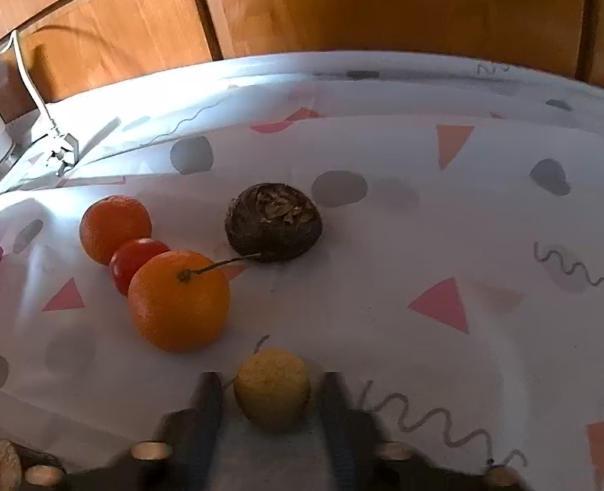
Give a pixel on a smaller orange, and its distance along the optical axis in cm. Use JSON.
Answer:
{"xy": [114, 226], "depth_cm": 15.9}

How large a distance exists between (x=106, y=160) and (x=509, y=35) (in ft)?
1.234

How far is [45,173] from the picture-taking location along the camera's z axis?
0.282m

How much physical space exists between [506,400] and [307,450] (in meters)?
0.076

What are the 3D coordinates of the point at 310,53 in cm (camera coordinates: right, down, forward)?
(1.2, -18.1, 30.7)

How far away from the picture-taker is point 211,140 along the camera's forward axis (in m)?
0.218

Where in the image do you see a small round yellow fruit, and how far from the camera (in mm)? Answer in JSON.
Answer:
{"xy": [272, 388], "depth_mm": 108}

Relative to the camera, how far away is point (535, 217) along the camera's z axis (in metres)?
0.170

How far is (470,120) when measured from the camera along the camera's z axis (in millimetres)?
195

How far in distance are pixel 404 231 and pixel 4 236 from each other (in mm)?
283

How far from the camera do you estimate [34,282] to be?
6.78 inches

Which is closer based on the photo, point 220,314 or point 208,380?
point 208,380

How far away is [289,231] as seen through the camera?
0.159 m

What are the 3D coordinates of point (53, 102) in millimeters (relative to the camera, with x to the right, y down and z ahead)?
(-309, -195, 358)

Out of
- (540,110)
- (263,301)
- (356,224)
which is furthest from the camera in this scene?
(540,110)

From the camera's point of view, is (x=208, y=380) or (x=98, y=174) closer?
(x=208, y=380)

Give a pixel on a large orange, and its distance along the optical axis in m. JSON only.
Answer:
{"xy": [179, 299], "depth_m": 0.122}

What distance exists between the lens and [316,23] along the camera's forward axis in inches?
11.73

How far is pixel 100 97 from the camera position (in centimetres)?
33.3

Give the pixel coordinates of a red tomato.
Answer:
(134, 261)

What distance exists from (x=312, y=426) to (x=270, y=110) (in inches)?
9.27

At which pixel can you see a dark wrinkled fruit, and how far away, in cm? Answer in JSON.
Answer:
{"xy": [274, 223], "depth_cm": 15.9}
